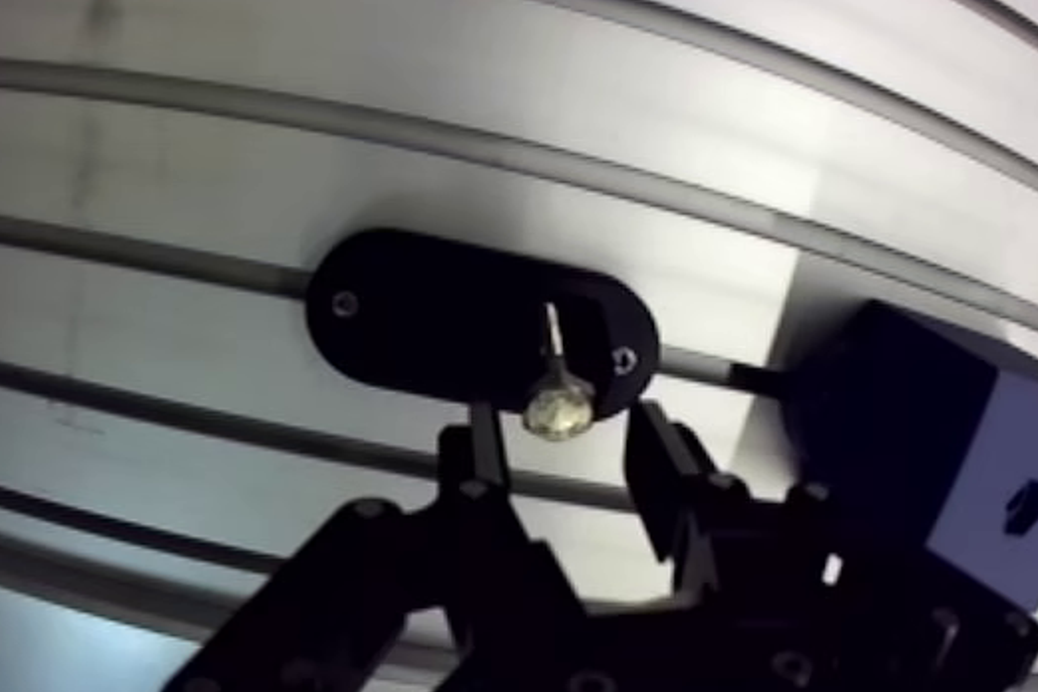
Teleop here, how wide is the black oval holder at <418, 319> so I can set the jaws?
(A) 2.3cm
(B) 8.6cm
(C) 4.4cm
(C) 4.4cm
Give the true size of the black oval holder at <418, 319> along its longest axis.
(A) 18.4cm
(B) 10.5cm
(B) 10.5cm
